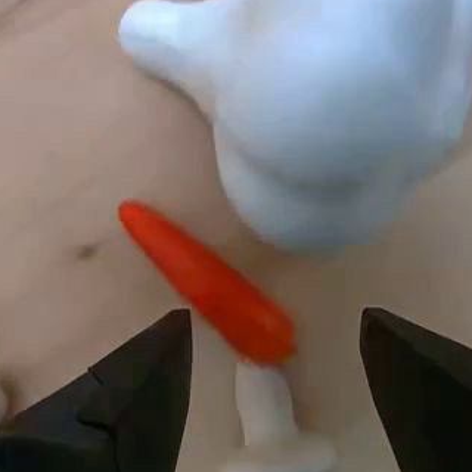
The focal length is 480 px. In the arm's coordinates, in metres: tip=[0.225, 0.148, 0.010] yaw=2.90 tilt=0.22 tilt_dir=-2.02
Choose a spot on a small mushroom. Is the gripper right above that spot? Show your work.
Small mushroom: pixel (278, 471)
Spot straight below the gripper: (269, 325)
Gap right in the image ~ 0.002 m
Gap up in the image ~ -0.033 m
Image right, in the arm's axes = (cos(yaw), sin(yaw)) = (cos(2.90), sin(2.90)) = (-0.971, 0.239)
Image up, in the arm's axes = (-sin(yaw), cos(yaw)) = (-0.239, -0.971)
Move = gap right * image right + gap up * image up = 0.002 * (-0.971, 0.239) + (-0.033) * (-0.239, -0.971) = (0.006, 0.033) m
Target = tip + move = (0.225, 0.148) + (0.006, 0.033) = (0.231, 0.181) m
Length of the move = sqrt(0.006**2 + 0.033**2) = 0.034 m
Lined up (within 0.02 m)? 0.034 >= 0.02, so no
